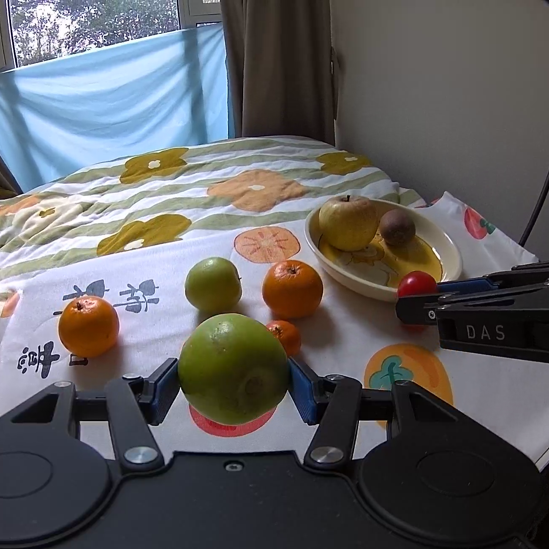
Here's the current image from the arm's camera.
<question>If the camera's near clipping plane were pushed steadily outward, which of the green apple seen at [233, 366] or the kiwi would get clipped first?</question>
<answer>the green apple</answer>
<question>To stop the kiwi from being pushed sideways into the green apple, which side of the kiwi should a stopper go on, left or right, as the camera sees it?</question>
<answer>left</answer>
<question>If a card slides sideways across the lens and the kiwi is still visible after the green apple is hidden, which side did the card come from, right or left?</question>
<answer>left</answer>
